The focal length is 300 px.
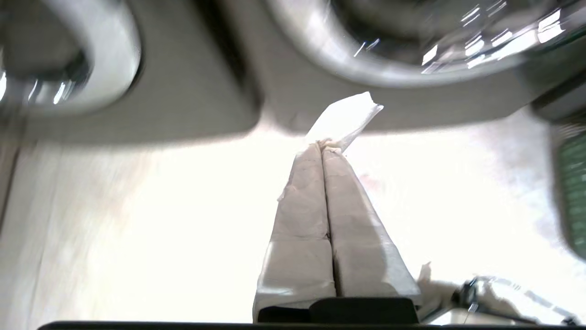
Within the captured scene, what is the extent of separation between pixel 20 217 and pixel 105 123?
0.544 m

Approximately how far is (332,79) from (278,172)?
0.391 m

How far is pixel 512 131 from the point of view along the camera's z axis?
0.856 meters

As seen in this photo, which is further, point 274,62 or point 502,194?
point 502,194

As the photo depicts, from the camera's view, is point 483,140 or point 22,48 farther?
point 483,140

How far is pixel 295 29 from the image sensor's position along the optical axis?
0.429 m

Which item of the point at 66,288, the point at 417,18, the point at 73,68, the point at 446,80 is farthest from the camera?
the point at 66,288

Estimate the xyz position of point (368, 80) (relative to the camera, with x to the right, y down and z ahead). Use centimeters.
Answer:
(14.5, -17.4, 58.7)

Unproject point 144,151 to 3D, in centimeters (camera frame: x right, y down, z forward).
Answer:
(-48.7, -5.7, 97.3)

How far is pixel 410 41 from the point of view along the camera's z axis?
0.484 m

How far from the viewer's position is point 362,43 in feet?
1.550

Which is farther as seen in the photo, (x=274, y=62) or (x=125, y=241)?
(x=125, y=241)

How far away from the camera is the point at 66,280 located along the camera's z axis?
0.916 meters

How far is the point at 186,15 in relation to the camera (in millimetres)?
440

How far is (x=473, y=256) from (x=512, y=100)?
413mm

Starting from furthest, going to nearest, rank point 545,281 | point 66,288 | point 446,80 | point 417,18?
point 66,288
point 545,281
point 446,80
point 417,18

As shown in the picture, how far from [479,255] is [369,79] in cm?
57.9

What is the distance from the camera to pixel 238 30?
458mm

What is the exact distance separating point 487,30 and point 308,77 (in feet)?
0.986

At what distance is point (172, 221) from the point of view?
91.7 centimetres

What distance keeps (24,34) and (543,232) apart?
1173 mm

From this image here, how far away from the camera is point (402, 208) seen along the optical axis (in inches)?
33.42

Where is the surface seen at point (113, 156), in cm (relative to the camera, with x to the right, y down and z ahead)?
(-59.7, -4.2, 98.2)
